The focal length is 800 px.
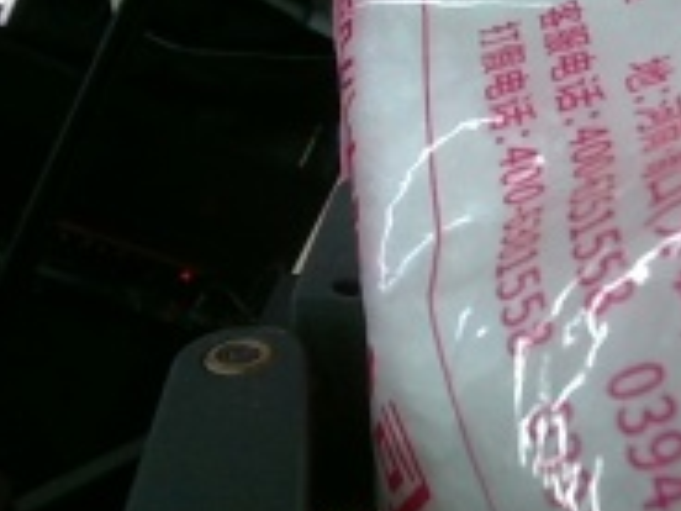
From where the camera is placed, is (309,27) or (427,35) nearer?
(427,35)

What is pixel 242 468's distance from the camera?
6.7cm

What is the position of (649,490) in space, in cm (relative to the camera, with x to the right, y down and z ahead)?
(2.3, 1.8, 5.8)

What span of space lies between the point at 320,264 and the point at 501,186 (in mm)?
27

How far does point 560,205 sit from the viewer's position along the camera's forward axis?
0.254ft

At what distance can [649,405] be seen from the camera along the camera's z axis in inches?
2.34

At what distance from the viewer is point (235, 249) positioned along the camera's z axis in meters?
2.058

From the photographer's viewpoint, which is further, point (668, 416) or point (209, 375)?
point (209, 375)

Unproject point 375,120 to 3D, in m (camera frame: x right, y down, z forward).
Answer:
(0.005, -0.017, 0.102)

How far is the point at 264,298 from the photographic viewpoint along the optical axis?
2.041m

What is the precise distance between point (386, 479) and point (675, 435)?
30 mm

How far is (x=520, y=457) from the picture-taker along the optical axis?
0.217ft

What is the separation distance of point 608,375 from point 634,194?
0.063 ft

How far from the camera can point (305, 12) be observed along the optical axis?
1605 mm

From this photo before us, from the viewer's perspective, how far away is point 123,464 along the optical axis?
0.263 feet

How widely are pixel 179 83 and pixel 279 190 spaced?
330mm

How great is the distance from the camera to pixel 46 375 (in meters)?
1.498

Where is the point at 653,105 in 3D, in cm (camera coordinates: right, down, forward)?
(3.2, -1.6, 7.8)

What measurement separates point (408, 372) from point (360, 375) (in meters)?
0.013

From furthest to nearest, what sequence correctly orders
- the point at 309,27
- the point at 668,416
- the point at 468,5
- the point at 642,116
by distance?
the point at 309,27 → the point at 468,5 → the point at 642,116 → the point at 668,416

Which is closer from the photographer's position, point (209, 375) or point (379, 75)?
point (209, 375)

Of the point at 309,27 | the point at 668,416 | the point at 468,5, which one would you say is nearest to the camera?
the point at 668,416
